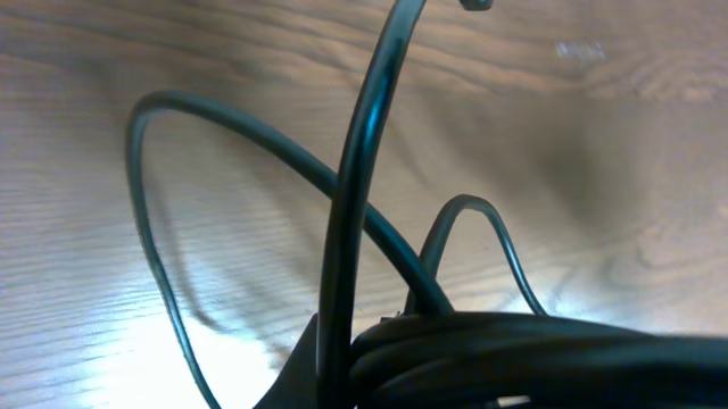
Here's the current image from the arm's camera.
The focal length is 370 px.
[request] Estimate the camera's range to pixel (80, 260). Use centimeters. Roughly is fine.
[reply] 18
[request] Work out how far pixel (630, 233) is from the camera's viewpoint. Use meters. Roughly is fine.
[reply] 0.44
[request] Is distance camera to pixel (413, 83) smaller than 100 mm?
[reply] no
